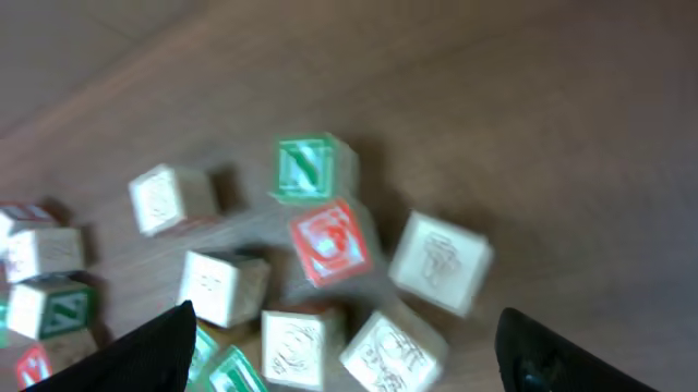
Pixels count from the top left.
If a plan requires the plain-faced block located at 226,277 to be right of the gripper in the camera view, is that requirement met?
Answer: no
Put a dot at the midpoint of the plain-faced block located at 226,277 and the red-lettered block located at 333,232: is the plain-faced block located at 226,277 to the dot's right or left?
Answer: left
